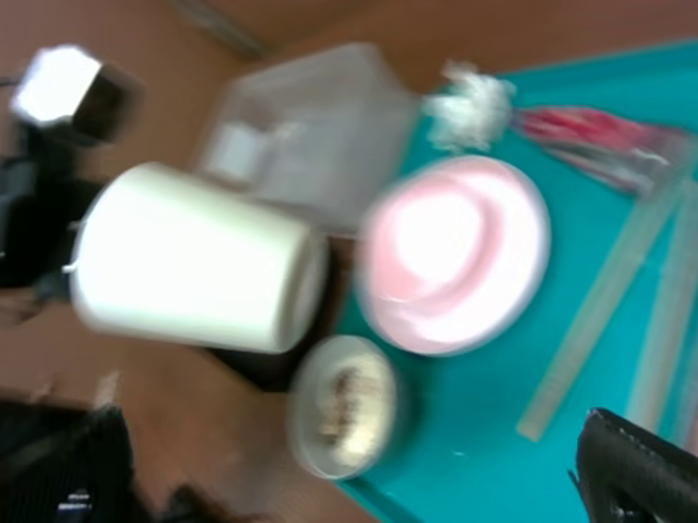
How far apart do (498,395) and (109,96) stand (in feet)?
1.070

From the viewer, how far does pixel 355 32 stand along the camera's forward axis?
0.722 meters

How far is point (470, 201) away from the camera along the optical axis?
1.245 feet

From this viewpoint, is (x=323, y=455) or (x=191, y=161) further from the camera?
(x=191, y=161)

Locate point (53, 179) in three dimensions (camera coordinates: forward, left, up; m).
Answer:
(0.231, 0.145, 0.040)

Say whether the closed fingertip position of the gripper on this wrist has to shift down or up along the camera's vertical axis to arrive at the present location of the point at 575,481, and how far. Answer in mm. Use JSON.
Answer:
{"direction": "down", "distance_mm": 107}

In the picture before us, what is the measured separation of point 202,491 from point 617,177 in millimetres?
568

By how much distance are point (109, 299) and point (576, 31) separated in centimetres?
44.9

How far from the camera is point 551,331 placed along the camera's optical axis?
0.345m

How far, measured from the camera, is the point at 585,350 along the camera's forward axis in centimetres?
32.4

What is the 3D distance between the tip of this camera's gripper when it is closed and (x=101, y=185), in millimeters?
207

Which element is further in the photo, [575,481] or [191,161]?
[191,161]

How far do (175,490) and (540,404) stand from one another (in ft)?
1.564

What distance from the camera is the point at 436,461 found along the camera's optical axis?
0.374 metres

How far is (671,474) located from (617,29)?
1.453ft

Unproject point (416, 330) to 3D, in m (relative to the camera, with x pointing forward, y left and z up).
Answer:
(0.421, -0.060, -0.061)

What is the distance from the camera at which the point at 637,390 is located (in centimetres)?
29.3

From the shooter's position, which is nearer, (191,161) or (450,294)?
(450,294)

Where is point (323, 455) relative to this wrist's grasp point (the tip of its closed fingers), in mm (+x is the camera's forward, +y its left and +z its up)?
(332, 23, -141)

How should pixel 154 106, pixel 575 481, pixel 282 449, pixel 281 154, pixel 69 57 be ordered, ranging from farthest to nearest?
pixel 154 106
pixel 281 154
pixel 282 449
pixel 575 481
pixel 69 57

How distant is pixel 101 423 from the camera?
86 millimetres

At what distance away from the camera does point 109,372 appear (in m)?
0.940

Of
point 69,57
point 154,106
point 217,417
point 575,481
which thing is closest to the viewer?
point 69,57

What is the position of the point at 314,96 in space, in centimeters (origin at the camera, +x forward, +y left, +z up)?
(64.5, 4.7, 22.6)

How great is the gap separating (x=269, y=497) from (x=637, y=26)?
0.563 metres

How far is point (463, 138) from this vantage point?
18.18 inches

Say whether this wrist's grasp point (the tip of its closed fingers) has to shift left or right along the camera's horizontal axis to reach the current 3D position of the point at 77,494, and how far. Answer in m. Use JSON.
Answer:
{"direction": "left", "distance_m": 0.046}
